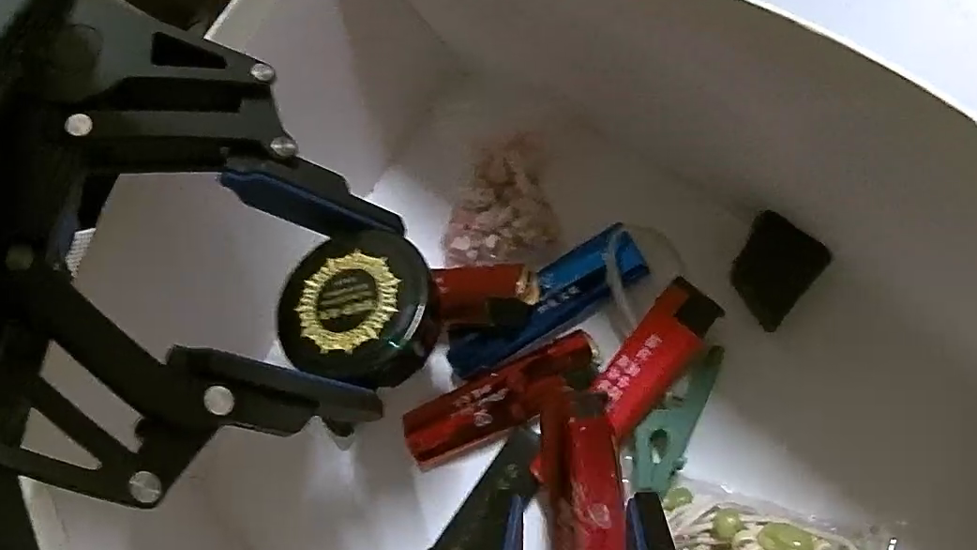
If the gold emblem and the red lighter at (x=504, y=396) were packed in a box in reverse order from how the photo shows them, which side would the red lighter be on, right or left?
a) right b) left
b
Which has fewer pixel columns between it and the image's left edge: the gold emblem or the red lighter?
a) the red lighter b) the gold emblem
b
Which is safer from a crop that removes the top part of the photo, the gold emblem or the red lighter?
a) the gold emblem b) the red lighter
b
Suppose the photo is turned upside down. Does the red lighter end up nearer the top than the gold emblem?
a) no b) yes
b
